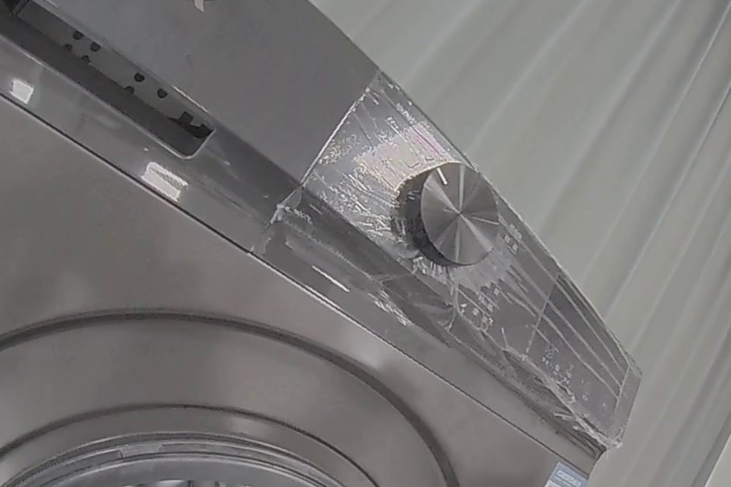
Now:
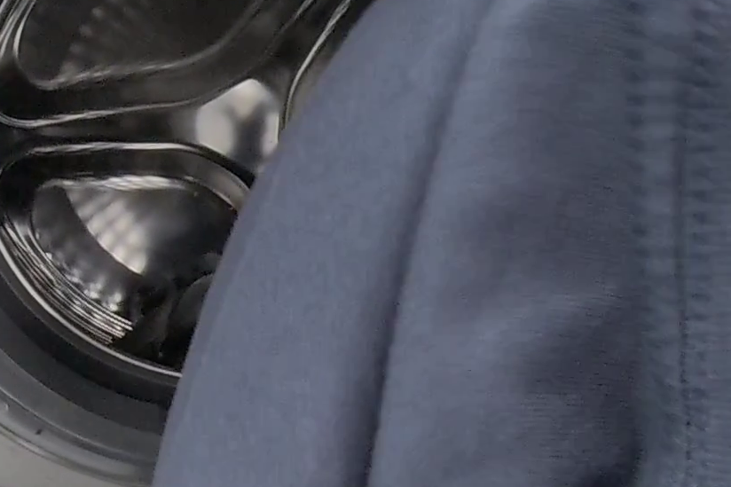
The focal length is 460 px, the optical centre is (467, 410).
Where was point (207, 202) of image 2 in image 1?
out of view
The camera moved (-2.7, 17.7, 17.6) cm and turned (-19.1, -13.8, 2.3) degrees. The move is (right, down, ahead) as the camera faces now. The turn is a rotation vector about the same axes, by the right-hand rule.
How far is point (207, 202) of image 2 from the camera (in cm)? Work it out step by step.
Match in image 1: out of view, so can't triangulate
Depth by eye ≈ 38.1 cm
